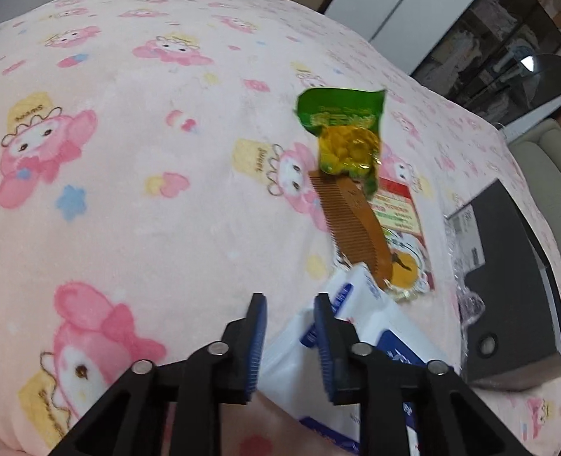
**Question:** In terms of distance from the camera, does the surface at (328, 306) exceed the surface at (379, 223)?
**Answer:** no

**Question:** Which sits in front relative to the camera, the surface at (171, 141) or the surface at (137, 185)?
**Answer:** the surface at (137, 185)

**Question:** As seen in the photo, which lies farther from the camera: the surface at (350, 308) or the surface at (205, 155)?
**Answer:** the surface at (205, 155)

**Question:** How far off is the surface at (112, 134) from whoever took this picture? Measure in inches. No need to be exact. Say it as you would aloud.
**Answer:** five inches

